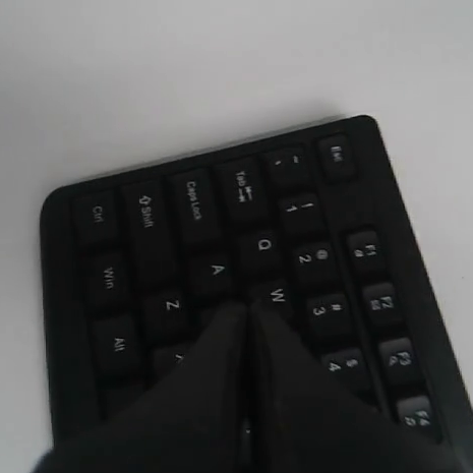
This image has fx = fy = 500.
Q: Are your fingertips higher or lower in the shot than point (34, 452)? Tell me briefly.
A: In the shot, the fingertips appear higher than point (34, 452).
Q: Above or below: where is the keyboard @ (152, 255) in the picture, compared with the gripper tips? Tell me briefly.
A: In the picture, the keyboard @ (152, 255) is above the gripper tips.
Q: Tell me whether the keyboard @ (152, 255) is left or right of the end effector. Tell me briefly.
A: Left, no doubt.
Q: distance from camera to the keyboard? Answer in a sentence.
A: The camera is 0.188 meters from the keyboard.
